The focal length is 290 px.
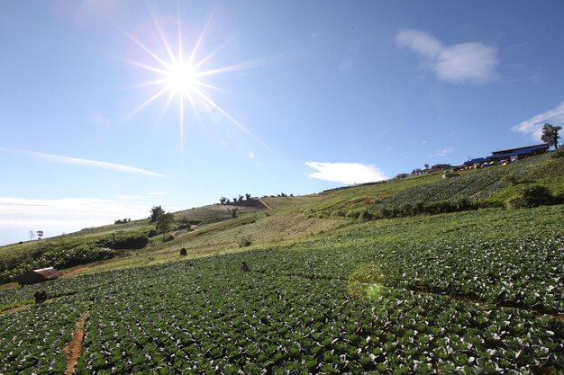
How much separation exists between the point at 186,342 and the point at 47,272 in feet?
178

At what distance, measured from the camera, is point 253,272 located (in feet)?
92.7

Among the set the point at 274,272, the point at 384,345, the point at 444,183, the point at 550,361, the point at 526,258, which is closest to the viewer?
the point at 550,361

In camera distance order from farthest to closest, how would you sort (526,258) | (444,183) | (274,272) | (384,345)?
(444,183)
(274,272)
(526,258)
(384,345)

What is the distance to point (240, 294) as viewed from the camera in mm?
20562

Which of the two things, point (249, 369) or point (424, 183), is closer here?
point (249, 369)

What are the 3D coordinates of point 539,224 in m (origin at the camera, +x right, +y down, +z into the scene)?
(23.29, 3.34, 26.02)

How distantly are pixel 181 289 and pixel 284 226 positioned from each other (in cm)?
5160

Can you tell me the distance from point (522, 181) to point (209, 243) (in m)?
67.1

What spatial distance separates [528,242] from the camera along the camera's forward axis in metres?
20.5

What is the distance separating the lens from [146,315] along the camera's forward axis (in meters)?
19.6

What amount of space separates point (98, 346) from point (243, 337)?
8.18 metres

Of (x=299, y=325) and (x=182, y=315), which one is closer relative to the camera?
(x=299, y=325)

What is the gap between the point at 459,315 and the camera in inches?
482

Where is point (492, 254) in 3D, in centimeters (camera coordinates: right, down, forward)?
(1390, 441, 1898)

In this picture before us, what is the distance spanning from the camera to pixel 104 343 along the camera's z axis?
15.8 metres

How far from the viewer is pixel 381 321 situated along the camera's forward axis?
506 inches

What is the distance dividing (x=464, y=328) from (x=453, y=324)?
0.43m

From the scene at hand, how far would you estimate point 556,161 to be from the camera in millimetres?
58938

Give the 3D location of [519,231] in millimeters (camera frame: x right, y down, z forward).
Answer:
(20154, 3748, 24391)

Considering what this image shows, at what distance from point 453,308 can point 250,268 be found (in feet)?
67.0

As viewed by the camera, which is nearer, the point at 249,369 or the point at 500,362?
the point at 500,362

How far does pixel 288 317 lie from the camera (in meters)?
14.8
